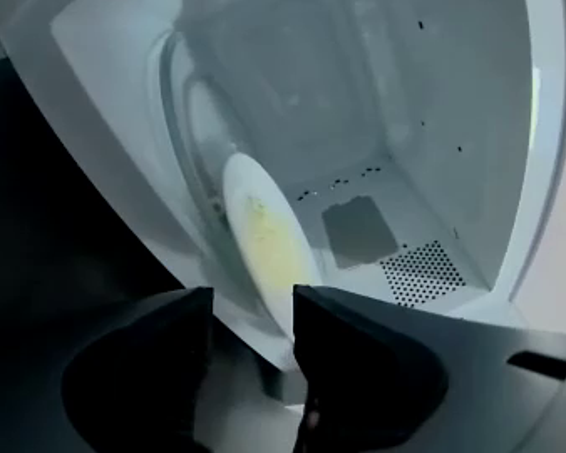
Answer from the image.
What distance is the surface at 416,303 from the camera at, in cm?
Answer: Around 22.9 cm.
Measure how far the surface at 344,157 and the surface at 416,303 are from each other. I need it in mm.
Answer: Straight line: 225 mm.
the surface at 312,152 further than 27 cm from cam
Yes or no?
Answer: yes
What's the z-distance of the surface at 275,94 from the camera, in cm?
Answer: Maybe 29.6 cm.
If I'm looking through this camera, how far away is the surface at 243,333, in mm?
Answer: The surface at 243,333 sits about 210 mm away.
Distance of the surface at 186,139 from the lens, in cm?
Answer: About 14.2 cm from the camera.
